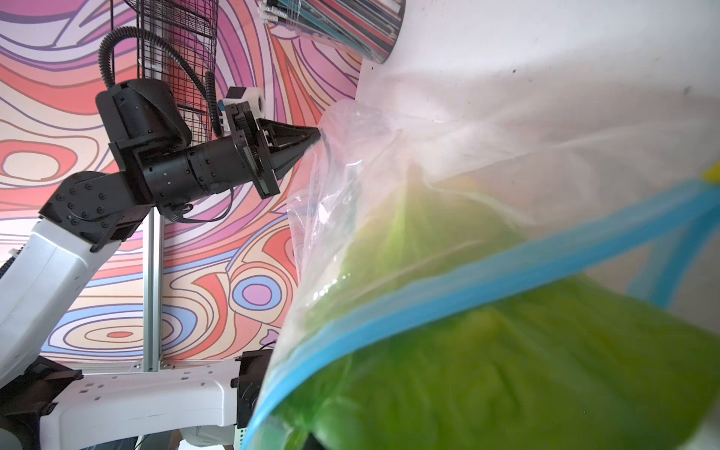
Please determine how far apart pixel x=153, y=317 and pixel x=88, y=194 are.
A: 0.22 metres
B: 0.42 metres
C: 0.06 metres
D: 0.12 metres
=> B
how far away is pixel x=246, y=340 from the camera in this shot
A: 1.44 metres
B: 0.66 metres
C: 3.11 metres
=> B
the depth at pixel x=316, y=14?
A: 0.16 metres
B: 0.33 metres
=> B
